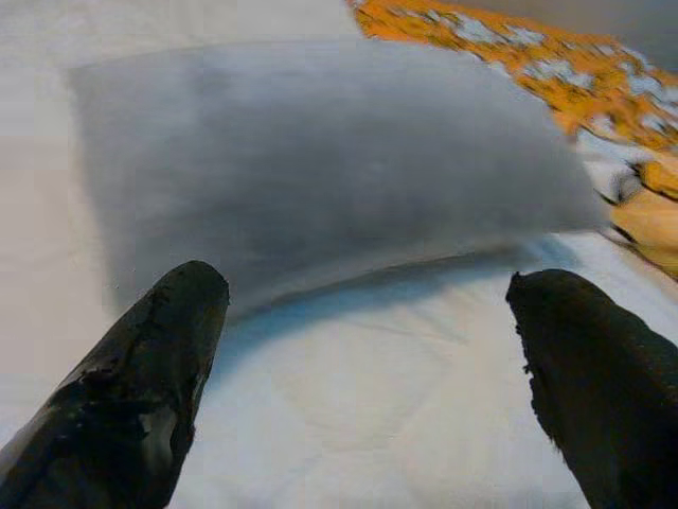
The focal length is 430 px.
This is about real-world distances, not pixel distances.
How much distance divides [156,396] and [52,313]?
268 mm

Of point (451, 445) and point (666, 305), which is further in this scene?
point (666, 305)

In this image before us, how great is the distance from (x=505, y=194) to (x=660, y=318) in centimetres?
21.9

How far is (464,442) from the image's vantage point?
0.283 metres

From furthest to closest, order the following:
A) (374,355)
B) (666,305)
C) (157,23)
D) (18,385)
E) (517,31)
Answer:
1. (517,31)
2. (157,23)
3. (666,305)
4. (374,355)
5. (18,385)

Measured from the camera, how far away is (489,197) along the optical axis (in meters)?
0.313

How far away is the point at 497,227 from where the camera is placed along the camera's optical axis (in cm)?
32.6

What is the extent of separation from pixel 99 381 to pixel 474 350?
310 millimetres

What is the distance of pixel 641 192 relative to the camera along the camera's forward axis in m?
0.473

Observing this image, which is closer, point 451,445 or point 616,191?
point 451,445

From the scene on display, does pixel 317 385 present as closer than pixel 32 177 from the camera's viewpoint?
Yes

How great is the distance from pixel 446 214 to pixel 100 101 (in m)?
0.242

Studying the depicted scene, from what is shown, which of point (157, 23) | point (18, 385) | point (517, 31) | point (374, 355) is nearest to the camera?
point (18, 385)

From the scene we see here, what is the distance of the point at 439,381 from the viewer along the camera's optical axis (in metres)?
0.305

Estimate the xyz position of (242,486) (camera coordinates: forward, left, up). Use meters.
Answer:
(0.245, 0.055, -0.135)

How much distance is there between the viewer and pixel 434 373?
1.011 ft

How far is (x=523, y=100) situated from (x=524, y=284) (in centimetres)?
30.9

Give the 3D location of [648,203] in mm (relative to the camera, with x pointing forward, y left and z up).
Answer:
(464, -340, 53)

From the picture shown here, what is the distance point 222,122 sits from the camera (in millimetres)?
249

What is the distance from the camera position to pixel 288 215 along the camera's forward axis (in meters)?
0.242

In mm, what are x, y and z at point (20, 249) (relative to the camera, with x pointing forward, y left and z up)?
(308, 229, 1)

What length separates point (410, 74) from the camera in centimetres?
30.2

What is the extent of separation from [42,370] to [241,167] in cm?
17.0
